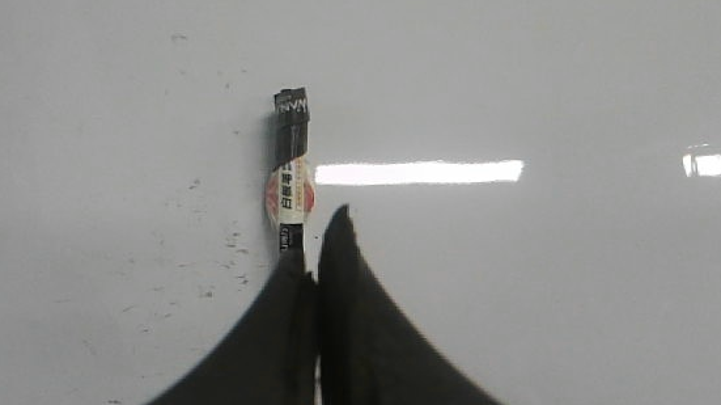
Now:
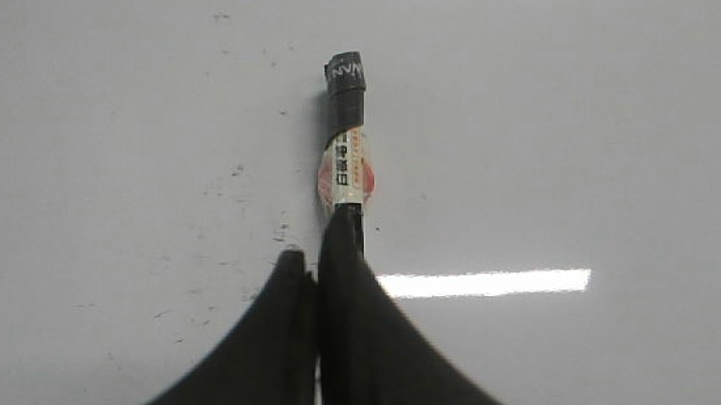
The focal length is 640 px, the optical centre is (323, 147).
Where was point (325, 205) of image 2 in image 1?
[271, 218]
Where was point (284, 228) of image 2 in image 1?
[235, 236]
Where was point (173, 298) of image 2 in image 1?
[139, 295]
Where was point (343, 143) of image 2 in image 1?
[288, 171]
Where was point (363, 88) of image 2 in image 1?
[307, 120]
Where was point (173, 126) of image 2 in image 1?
[135, 142]
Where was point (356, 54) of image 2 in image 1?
[302, 90]
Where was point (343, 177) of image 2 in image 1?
[287, 201]
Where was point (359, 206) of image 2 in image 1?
[300, 226]
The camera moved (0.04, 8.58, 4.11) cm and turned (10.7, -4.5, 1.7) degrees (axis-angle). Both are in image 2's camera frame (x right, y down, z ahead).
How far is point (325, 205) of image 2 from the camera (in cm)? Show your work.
Match in image 1: (271, 218)
Lens distortion: small
With the camera's turn undone = (271, 218) rotated by (-10.7, 4.5, -1.7) degrees = (324, 343)
Parallax in y = 343 − 205 = 138 px
Pixels from centre = 343 − 147 = 196 px
Depth = (focal length × move down − pixels from centre × move ahead) / parallax = (640 × 8.58 − 196 × 4.11) / 138 = (5491.2 − 805.56) / 138 = 4685.64 / 138 = 34.0 cm
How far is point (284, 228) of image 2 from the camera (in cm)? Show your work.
Match in image 1: (235, 236)
Lens distortion: small
With the camera's turn undone = (235, 236) rotated by (-10.7, 4.5, -1.7) degrees = (288, 363)
Parallax in y = 363 − 228 = 135 px
Pixels from centre = 363 − 147 = 216 px
Depth = (focal length × move down − pixels from centre × move ahead) / parallax = (640 × 8.58 − 216 × 4.11) / 135 = (5491.2 − 887.76) / 135 = 4603.44 / 135 = 34.1 cm
